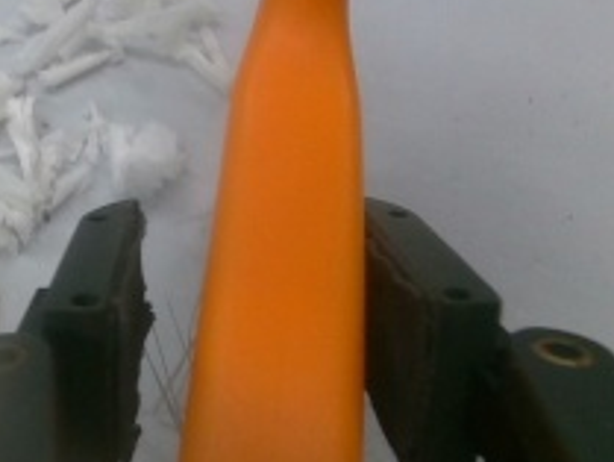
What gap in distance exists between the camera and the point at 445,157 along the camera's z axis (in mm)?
185

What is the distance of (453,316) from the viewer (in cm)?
7.3

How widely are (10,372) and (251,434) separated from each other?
26 mm

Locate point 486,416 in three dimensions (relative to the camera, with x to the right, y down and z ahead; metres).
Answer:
(0.018, 0.020, 0.073)

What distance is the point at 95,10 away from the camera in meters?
0.20

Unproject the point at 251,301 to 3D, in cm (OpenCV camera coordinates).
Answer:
(-0.7, 0.8, 7.2)

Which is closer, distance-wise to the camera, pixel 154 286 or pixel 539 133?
pixel 154 286

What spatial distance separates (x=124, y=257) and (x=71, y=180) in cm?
9.6

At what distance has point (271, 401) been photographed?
6.9cm

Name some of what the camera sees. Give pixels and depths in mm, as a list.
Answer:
- orange plastic brush handle (286, 301): 73 mm

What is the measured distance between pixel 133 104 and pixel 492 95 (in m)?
0.10

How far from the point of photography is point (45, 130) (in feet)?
0.58

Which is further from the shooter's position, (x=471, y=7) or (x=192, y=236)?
(x=471, y=7)

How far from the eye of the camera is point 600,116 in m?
0.20

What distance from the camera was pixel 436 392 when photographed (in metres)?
0.07

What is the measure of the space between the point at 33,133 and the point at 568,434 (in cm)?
16.0

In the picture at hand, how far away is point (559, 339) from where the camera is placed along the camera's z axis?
0.243 feet
